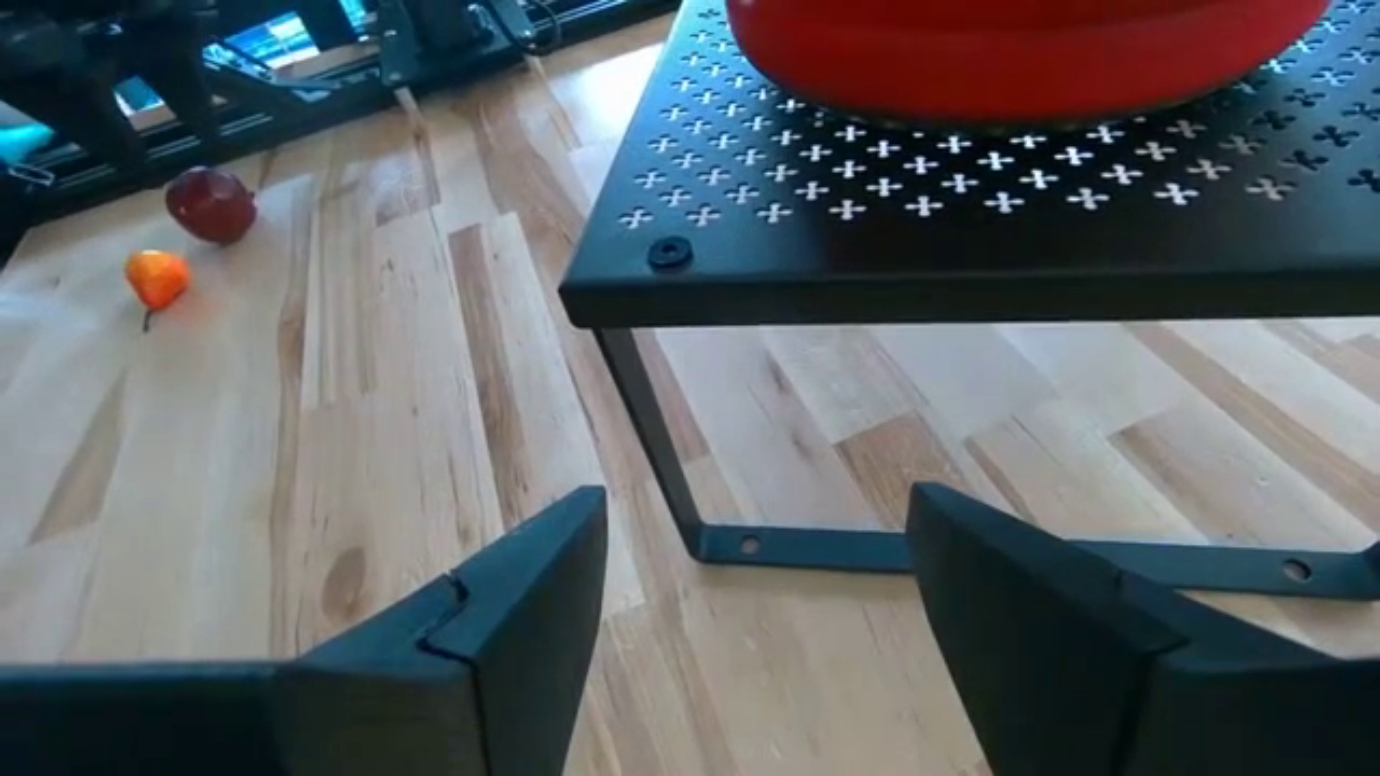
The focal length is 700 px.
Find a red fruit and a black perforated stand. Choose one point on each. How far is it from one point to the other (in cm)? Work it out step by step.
Red fruit: at (208, 197), depth ~ 44.2 cm
Black perforated stand: at (788, 214), depth ~ 15.4 cm
Difference in the image plane ~ 34.7 cm
Depth difference = 44.2 - 15.4 = 28.8 cm
Straight-line distance = sqrt(difference in the image plane**2 + depth difference**2) = sqrt(34.7**2 + 28.8**2) = 45.1 cm
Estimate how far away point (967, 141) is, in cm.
16.1
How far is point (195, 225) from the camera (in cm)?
44.5
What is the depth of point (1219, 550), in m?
0.219
